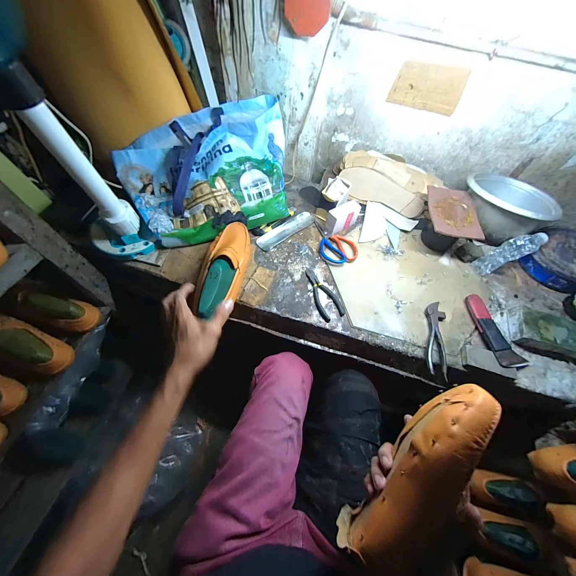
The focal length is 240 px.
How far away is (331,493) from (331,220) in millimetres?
634

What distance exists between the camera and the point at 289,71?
68.3 cm

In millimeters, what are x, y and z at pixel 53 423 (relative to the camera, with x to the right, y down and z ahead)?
(-661, 382, 686)

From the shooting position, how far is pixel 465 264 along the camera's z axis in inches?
27.02

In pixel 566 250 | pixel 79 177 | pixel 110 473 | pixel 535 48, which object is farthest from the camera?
pixel 566 250

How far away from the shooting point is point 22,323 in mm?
608

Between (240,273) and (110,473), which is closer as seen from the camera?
(110,473)

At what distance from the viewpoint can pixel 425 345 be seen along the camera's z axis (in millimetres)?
558

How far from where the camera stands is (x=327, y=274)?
0.66m

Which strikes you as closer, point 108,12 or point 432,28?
point 108,12

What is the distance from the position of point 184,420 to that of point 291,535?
2.021 ft

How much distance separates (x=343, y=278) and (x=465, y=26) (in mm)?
630

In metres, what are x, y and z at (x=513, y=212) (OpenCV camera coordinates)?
(0.569, -0.191, 0.614)

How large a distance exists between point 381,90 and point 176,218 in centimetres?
68.0

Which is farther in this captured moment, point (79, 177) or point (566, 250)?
point (566, 250)

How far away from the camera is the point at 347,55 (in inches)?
25.77

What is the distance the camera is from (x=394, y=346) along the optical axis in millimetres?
562

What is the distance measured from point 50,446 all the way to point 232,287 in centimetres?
71.9

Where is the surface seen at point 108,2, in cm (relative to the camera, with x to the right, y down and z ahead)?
(-32.9, -52.4, 44.6)

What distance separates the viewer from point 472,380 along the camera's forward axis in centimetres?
68.5

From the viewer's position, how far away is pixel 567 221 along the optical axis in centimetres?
79.8

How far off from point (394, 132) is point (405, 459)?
0.87 metres

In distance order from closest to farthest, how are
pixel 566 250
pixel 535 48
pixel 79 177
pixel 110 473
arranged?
pixel 110 473
pixel 79 177
pixel 535 48
pixel 566 250
